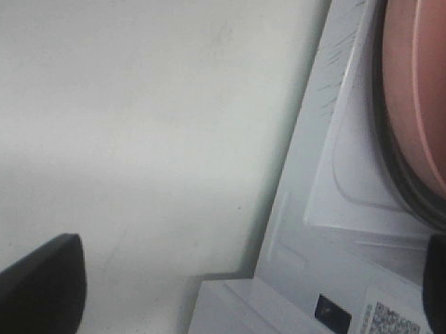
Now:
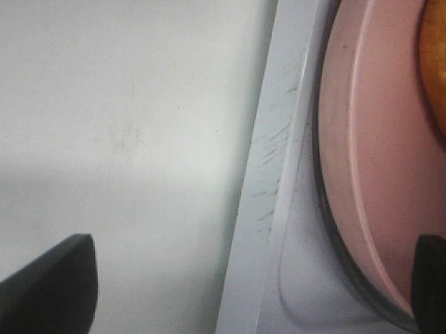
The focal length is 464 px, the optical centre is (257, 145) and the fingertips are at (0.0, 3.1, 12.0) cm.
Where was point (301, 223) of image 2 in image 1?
[355, 115]
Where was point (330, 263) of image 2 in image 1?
[373, 154]
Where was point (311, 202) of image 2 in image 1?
[365, 99]
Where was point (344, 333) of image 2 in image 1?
[374, 212]
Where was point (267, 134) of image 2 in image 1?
[333, 41]
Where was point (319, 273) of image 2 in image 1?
[364, 160]
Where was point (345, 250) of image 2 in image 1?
[397, 145]
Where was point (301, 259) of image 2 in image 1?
[351, 144]
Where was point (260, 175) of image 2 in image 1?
[324, 73]
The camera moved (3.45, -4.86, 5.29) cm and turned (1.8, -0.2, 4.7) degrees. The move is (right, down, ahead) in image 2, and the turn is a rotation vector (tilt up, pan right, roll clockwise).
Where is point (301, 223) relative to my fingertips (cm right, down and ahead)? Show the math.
In image 1: (355, 115)
Lens distortion: small
With the camera's turn undone = (355, 115) rotated by (-1.8, 0.2, -4.7) degrees = (354, 122)
Parallax in y = 122 - 223 = -101 px
Pixels from centre = 122 - 145 = -23 px
Depth = (focal length * move down - pixels from centre * move ahead) / parallax = (464 * (-4.86) - (-23) * 5.29) / (-101) = (-2255.04 - (-121.67)) / (-101) = -2133.37 / (-101) = 21.1 cm
Right of the camera = (x - centre x) * depth / focal length = (301 - 257) * 21.1 / 464 = 2.0 cm
Down from the camera = (y - centre y) * depth / focal length = (223 - 145) * 21.1 / 464 = 3.5 cm
From the fingertips = (right, down, depth) - fingertips = (2.0, 3.5, 21.1) - (0.0, 3.1, 12.0) = (2.0, 0.4, 9.1) cm
Would closing now pinch that exact spot? no
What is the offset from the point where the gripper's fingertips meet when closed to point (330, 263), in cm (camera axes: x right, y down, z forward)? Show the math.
In image 1: (373, 154)
Lens distortion: small
With the camera's turn undone = (373, 154) rotated by (-1.8, 0.2, -4.7) degrees = (376, 159)
Parallax in y = 159 - 263 = -104 px
Pixels from centre = 159 - 145 = 14 px
Depth = (focal length * move down - pixels from centre * move ahead) / parallax = (464 * (-4.86) - 14 * 5.29) / (-104) = (-2255.04 - 74.06) / (-104) = -2329.1 / (-104) = 22.4 cm
Right of the camera = (x - centre x) * depth / focal length = (330 - 257) * 22.4 / 464 = 3.5 cm
Down from the camera = (y - centre y) * depth / focal length = (263 - 145) * 22.4 / 464 = 5.7 cm
From the fingertips = (right, down, depth) - fingertips = (3.5, 5.7, 22.4) - (0.0, 3.1, 12.0) = (3.5, 2.6, 10.4) cm
Would closing now pinch that exact spot? no
